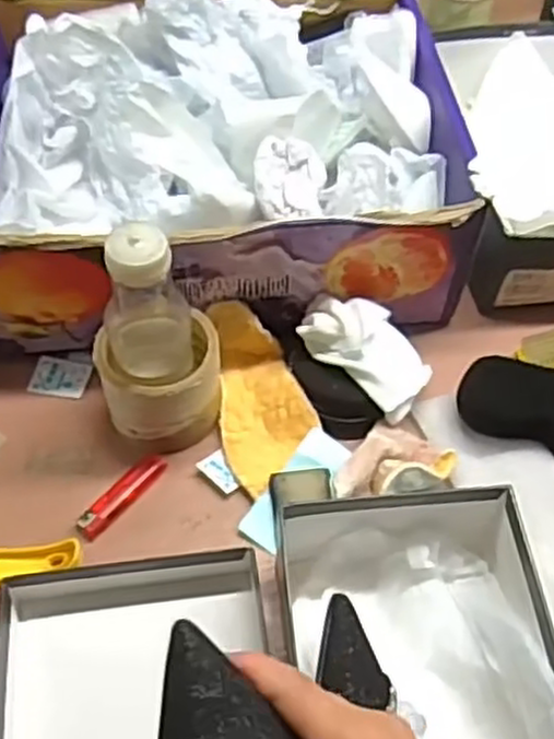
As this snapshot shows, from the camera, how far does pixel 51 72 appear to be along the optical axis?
70.9cm

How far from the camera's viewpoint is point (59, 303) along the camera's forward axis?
2.148 ft

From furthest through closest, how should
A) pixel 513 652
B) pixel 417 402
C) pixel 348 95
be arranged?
pixel 348 95 > pixel 417 402 > pixel 513 652

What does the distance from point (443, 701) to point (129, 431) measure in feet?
0.98

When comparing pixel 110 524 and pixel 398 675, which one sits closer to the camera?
pixel 398 675

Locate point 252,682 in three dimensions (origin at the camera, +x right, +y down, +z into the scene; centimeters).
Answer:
(-1.0, 13.3, 34.8)

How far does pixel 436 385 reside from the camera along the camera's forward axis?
685 mm

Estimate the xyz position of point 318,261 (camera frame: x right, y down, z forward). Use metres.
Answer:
(0.032, -0.083, 0.629)

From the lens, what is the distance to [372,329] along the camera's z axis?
63.6cm

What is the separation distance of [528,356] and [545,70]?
356 millimetres

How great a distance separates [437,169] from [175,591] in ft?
1.29

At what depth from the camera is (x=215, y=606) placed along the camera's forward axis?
0.55 meters

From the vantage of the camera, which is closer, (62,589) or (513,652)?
(513,652)

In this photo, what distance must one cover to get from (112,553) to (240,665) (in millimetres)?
265

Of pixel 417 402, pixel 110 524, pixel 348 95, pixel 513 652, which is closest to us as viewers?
pixel 513 652

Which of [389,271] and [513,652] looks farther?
[389,271]

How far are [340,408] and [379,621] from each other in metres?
0.17

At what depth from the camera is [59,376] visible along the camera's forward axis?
68.3cm

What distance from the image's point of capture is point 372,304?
653 millimetres

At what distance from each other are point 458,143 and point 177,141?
23.2 centimetres

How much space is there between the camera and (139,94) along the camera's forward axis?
0.67 meters

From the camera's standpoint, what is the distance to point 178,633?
0.35 meters

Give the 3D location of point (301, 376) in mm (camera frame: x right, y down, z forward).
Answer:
(20, 6, 650)
